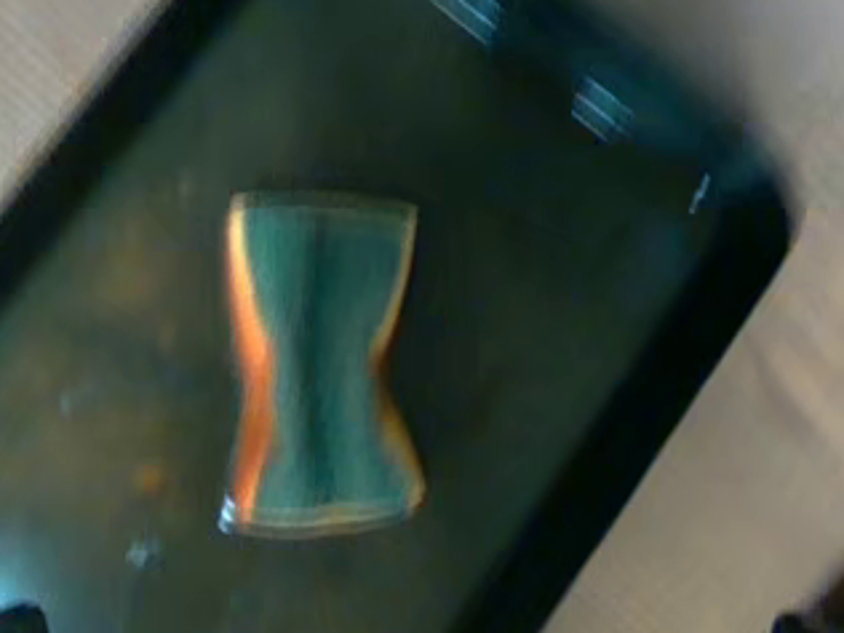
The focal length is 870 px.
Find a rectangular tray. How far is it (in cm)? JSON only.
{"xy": [367, 57], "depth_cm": 27.9}
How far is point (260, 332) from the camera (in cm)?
24.5
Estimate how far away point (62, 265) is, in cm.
26.1
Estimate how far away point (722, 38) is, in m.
0.306
